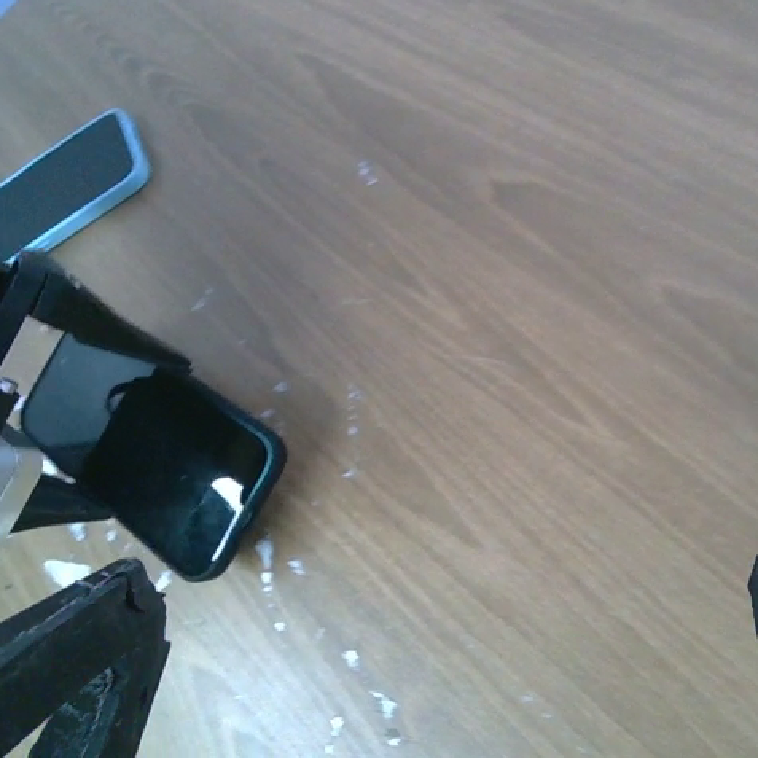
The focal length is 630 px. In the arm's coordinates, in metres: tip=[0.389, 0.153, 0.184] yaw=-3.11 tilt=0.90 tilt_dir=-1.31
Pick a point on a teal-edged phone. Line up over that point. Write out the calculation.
Teal-edged phone: at (89, 172)
Where the gripper would land: (577, 624)
Gap right in the picture ≈ -0.304 m
Gap up in the picture ≈ 0.290 m
Picture right, in the arm's axes = (cos(yaw), sin(yaw)) = (cos(-3.11), sin(-3.11)) = (-1.000, -0.032)
Picture up, in the arm's axes = (-sin(yaw), cos(yaw)) = (0.032, -1.000)
Move = gap right * picture right + gap up * picture up = -0.304 * (-1.000, -0.032) + 0.290 * (0.032, -1.000) = (0.313, -0.280) m
New position = tip + move = (0.389, 0.153) + (0.313, -0.280) = (0.702, -0.127) m
Length of the move = sqrt(0.313^2 + (-0.280)^2) = 0.420 m
Lined up before moving (within 0.02 m)? 0.420 >= 0.02, so no
